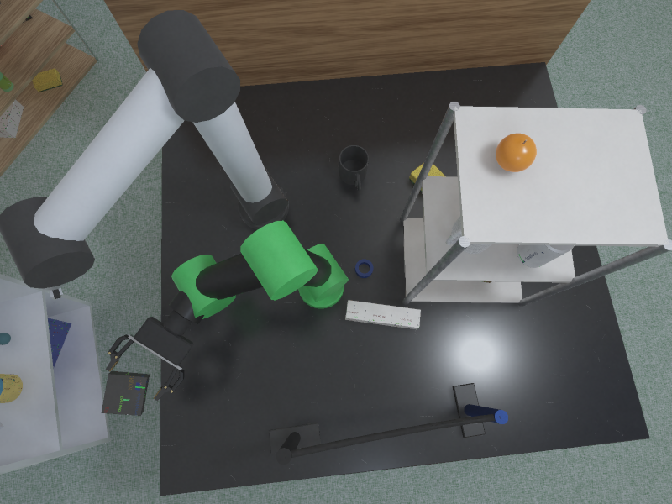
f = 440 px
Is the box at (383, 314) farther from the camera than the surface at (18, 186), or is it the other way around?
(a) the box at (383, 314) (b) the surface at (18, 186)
(b)
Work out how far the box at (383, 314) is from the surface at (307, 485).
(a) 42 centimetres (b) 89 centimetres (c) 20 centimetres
(b)
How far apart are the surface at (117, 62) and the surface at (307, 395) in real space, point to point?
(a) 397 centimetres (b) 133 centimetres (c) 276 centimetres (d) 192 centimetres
(d)
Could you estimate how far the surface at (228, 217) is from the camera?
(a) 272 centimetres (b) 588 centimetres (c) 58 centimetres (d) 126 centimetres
(d)
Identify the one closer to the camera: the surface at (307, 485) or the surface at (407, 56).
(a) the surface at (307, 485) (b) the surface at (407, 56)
(b)
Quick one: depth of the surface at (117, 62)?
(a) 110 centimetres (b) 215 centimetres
(b)
